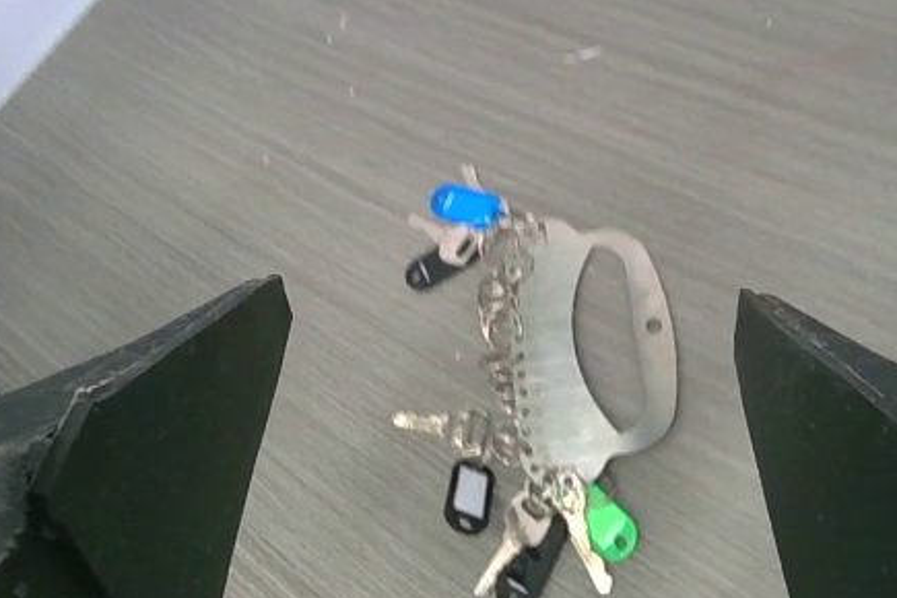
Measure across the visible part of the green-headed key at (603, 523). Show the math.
True span ≈ 2.9 cm
Opposite edges: (585, 505), (632, 551)
Span in pixels = √((632 - 585)² + (551 - 505)²) = 66 px
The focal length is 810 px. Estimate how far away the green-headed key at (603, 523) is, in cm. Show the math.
Distance from the camera = focal length · true span / span in pixels = 810 · 2.9 / 66 = 35.6 cm
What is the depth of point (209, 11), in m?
0.622
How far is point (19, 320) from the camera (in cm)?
53.0
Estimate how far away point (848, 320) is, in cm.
38.5
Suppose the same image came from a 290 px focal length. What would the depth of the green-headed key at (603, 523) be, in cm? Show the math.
Distance from the camera = focal length · true span / span in pixels = 290 · 2.9 / 66 = 12.7 cm
